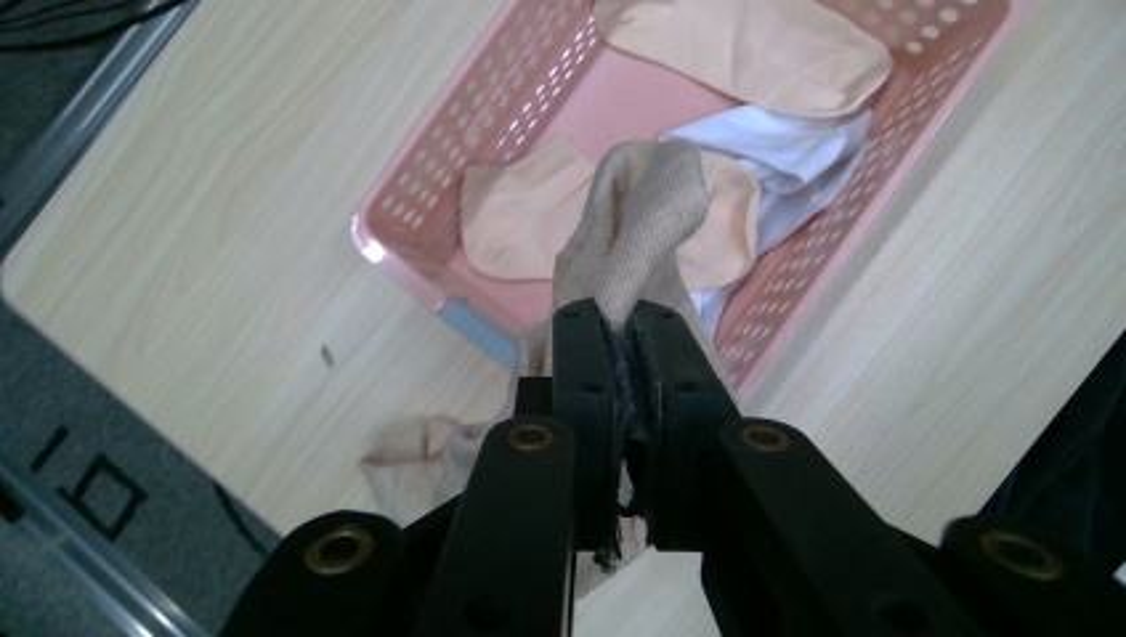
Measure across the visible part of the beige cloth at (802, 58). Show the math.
Actual size ≈ 14.6 cm
Endpoints: (649, 58), (890, 58)
Size in pixels = 890 − 649 = 241 px
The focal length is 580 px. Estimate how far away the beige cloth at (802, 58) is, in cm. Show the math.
Depth = focal length × actual size ÷ size in pixels = 580 × 14.6 ÷ 241 = 35.1 cm
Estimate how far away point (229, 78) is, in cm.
38.2
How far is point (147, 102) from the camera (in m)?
0.39
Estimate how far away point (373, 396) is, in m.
0.37
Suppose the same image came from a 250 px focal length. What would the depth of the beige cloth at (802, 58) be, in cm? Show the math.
Depth = focal length × actual size ÷ size in pixels = 250 × 14.6 ÷ 241 = 15.1 cm
